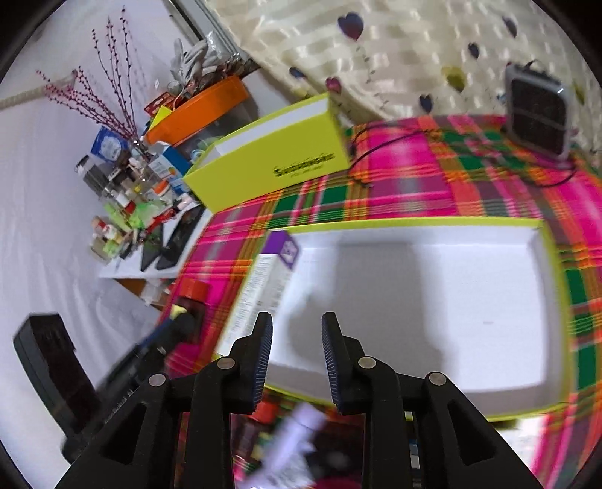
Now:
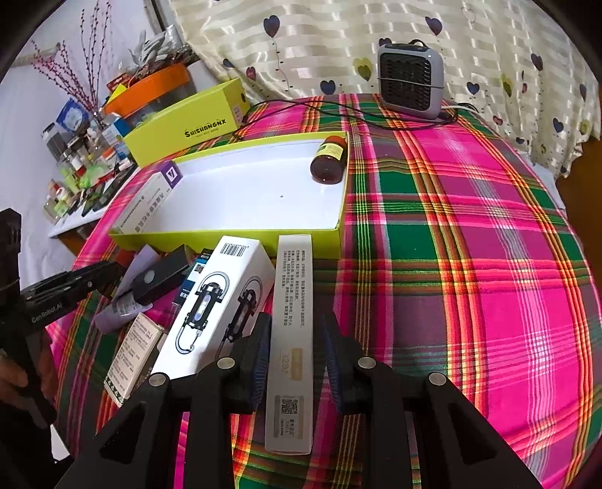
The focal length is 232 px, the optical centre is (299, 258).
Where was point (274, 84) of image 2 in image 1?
[367, 100]
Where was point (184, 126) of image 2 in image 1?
[273, 164]
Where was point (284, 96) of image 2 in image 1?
[381, 114]
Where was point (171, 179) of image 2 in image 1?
[290, 259]
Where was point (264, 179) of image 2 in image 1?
[453, 283]
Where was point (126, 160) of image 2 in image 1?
[186, 196]
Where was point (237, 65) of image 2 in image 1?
[312, 75]
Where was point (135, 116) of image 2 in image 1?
[188, 143]
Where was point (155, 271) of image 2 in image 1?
[345, 453]
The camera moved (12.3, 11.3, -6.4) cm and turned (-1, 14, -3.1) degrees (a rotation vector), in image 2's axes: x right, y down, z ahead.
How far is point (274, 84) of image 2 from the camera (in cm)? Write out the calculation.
Same point in image 1: (367, 100)
Lens distortion: too large to triangulate
Depth ≈ 46.3 cm
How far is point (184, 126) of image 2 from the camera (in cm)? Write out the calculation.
Same point in image 1: (273, 164)
Lens distortion: too large to triangulate
Depth ≈ 37.4 cm
